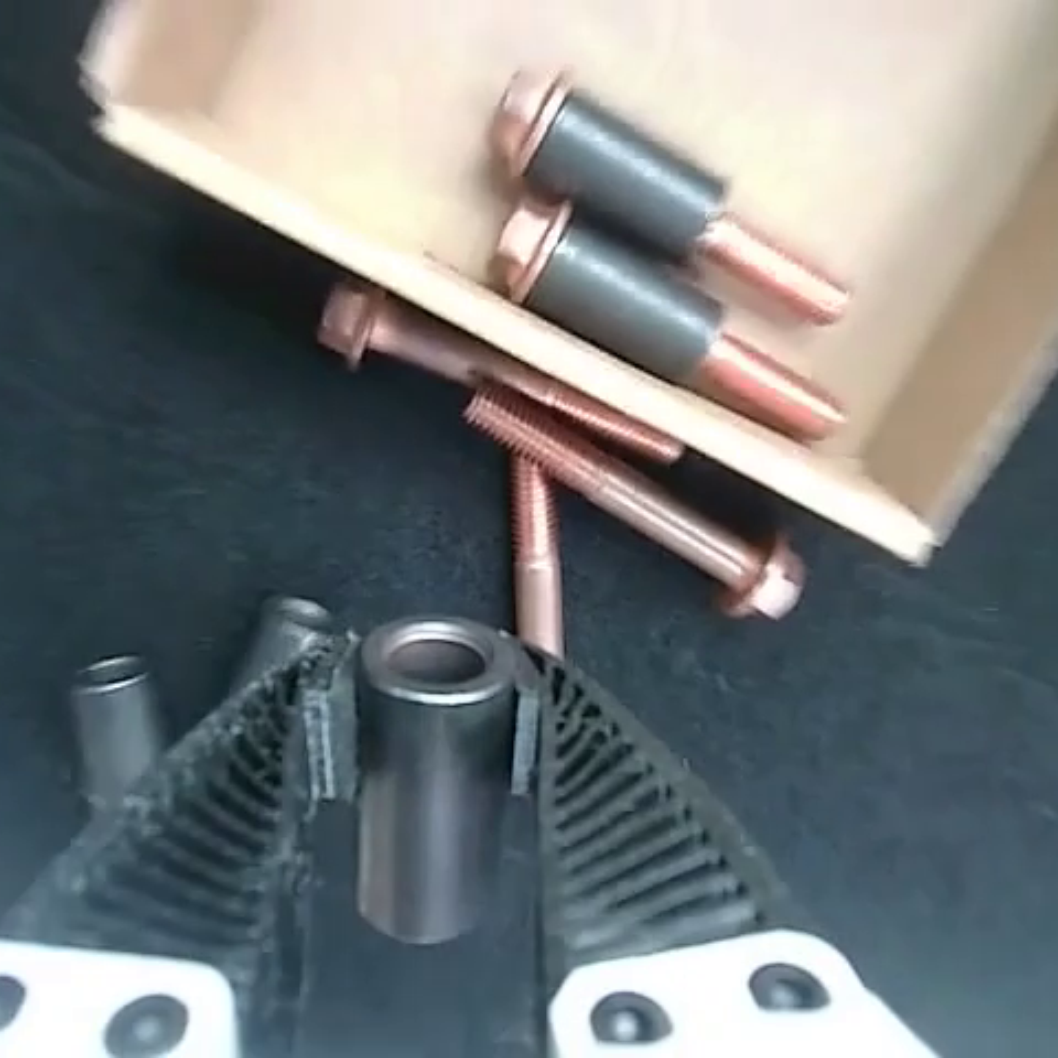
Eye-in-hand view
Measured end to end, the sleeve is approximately four centimetres.
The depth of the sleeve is twelve centimetres.
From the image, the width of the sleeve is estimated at two centimetres.
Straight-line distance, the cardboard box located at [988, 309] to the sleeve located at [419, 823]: fifteen centimetres.
